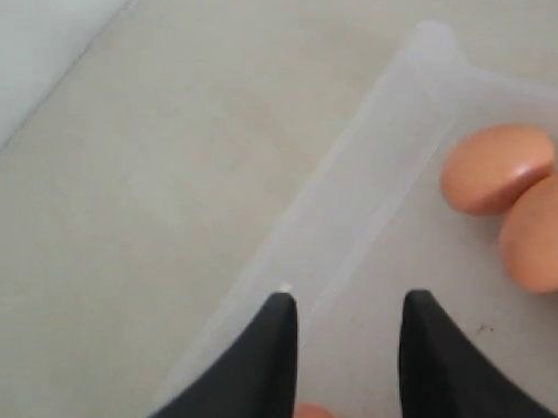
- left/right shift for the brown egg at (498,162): 0.073 metres to the right
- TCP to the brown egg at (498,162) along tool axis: 0.146 metres
